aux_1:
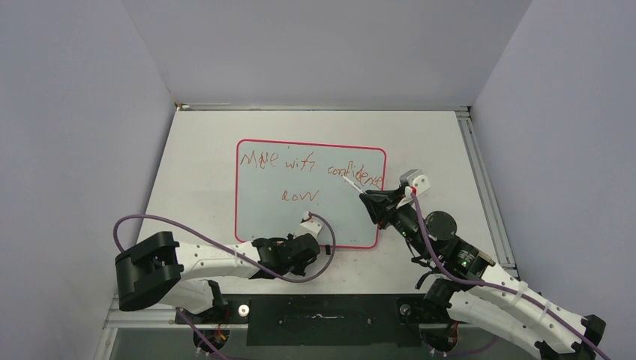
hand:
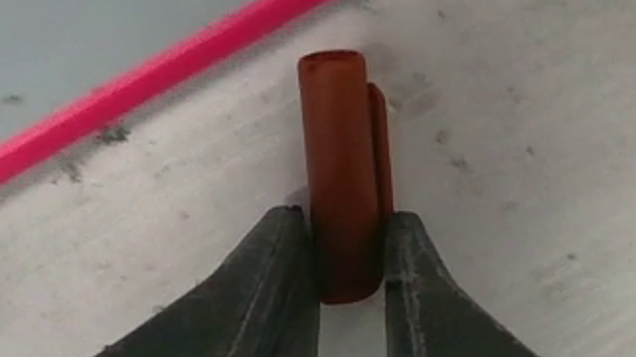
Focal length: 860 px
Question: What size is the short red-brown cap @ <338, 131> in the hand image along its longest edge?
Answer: Approximately 41 mm.

